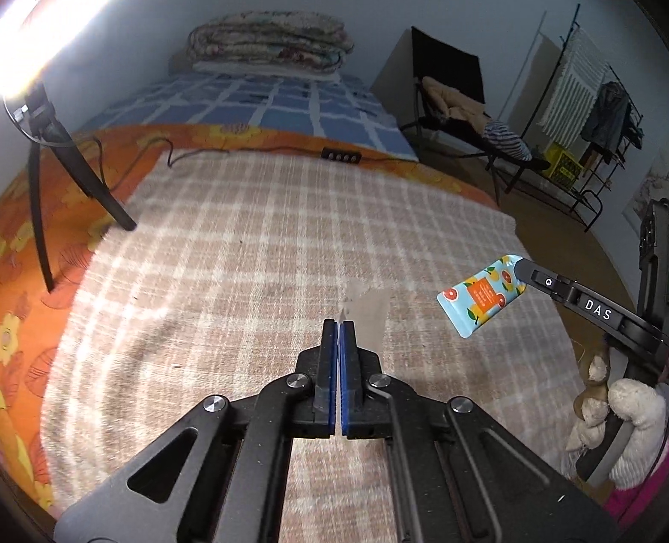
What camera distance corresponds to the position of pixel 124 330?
162 mm

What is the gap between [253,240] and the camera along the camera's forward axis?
0.839ft

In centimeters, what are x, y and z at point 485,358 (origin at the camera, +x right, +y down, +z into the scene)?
(16.0, 9.4, 23.6)

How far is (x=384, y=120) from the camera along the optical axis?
2.285 feet

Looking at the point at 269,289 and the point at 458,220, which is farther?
the point at 458,220

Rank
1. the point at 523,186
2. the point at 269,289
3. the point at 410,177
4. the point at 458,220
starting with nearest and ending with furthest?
the point at 269,289 < the point at 458,220 < the point at 410,177 < the point at 523,186

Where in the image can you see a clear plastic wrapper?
(364,314)

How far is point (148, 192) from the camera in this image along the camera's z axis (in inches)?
10.15

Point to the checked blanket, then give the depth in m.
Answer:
(250, 256), 0.242 m

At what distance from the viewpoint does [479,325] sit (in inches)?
6.35

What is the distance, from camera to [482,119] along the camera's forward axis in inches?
32.26

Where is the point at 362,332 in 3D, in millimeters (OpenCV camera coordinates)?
(24, 53, 224)

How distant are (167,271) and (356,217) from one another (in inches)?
8.76

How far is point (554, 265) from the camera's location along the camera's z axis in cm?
104.1

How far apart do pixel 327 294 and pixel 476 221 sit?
12.87 inches

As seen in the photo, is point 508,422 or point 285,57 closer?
point 508,422

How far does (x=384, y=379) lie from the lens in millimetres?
80

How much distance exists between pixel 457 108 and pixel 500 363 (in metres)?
1.13

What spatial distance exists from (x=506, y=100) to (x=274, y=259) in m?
2.14
